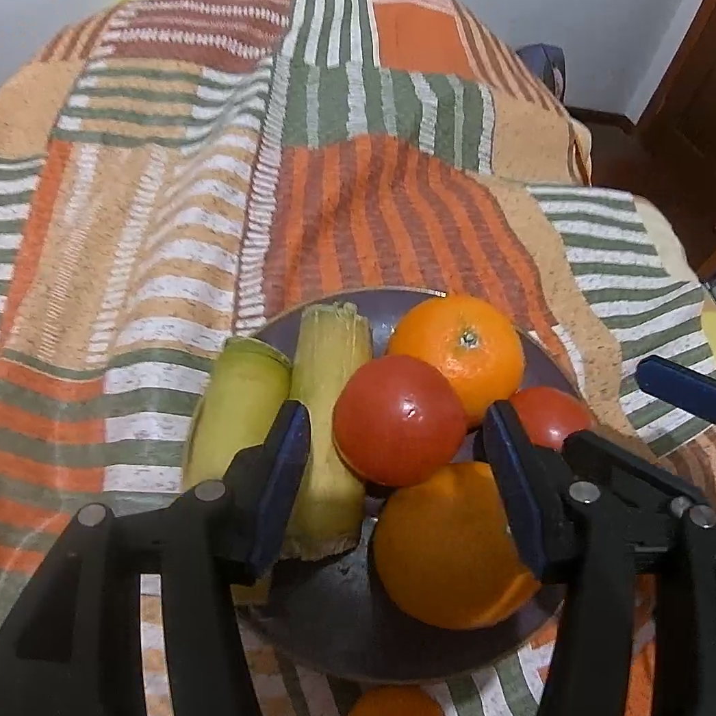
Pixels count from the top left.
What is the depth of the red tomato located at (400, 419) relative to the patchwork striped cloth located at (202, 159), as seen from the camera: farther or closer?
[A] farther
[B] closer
[B] closer
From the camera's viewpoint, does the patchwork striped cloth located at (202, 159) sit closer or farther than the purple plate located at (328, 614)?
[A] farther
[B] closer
[A] farther
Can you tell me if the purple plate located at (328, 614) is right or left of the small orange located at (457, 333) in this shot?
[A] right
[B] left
[B] left
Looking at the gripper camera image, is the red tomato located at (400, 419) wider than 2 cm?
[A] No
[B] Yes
[B] Yes
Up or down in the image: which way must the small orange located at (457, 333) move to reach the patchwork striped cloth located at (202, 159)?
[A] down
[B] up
[B] up
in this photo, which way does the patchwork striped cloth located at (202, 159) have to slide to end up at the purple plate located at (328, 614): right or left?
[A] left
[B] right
[B] right
